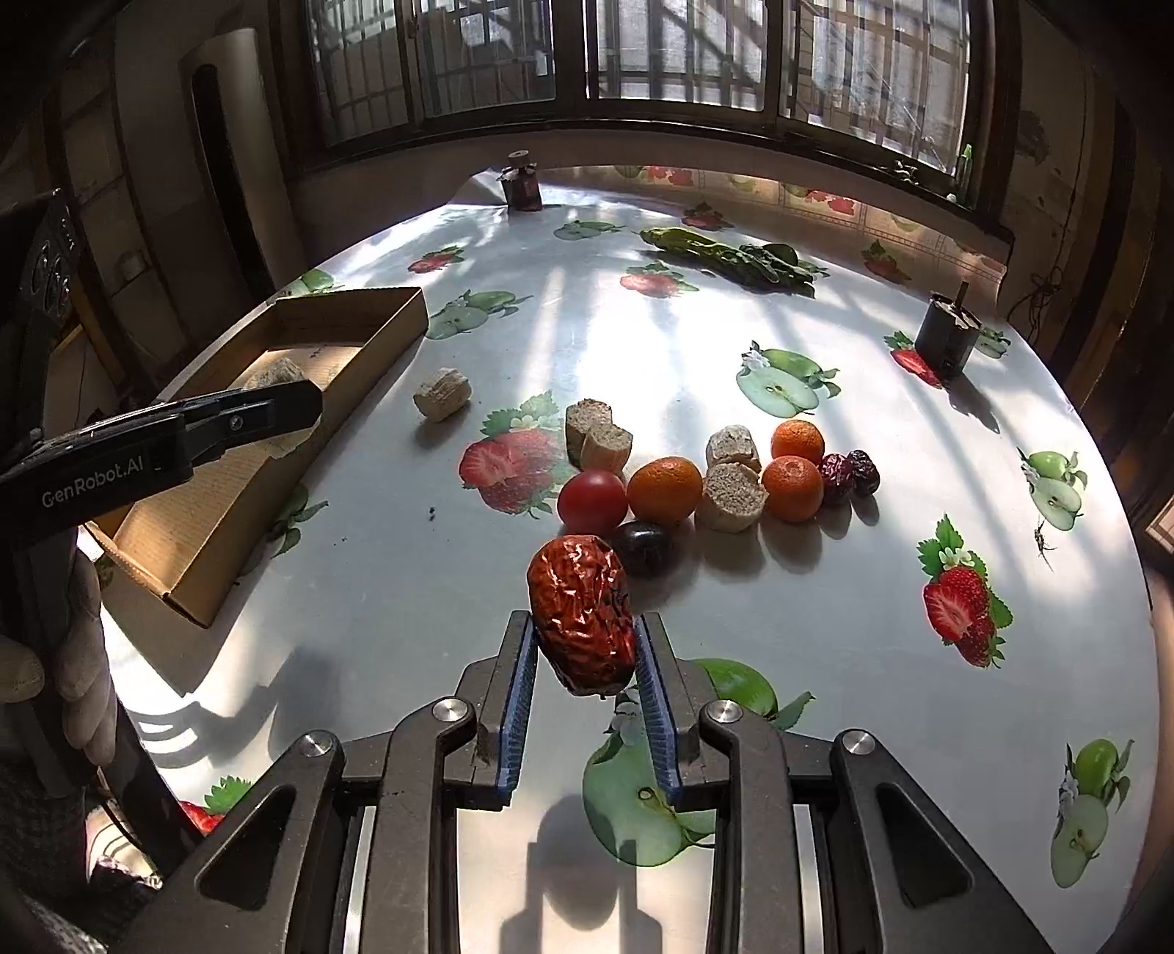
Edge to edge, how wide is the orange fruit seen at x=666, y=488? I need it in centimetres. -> 3.4 cm
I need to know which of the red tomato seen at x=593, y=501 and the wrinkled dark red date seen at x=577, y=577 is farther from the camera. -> the red tomato
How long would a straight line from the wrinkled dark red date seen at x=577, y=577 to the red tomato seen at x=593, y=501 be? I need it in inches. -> 3.5 in
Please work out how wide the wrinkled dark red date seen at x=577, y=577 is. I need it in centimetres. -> 2.5 cm
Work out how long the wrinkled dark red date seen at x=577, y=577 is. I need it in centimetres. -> 4.3 cm
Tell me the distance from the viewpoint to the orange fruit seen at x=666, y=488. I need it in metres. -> 0.195 m
